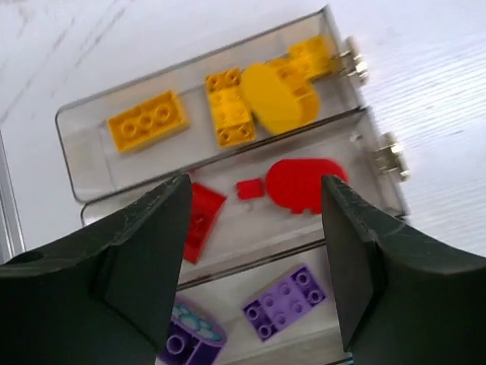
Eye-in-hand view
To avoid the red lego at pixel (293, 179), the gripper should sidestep left.
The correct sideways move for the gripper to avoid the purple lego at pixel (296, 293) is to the left.
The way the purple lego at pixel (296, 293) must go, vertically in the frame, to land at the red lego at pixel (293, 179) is up.
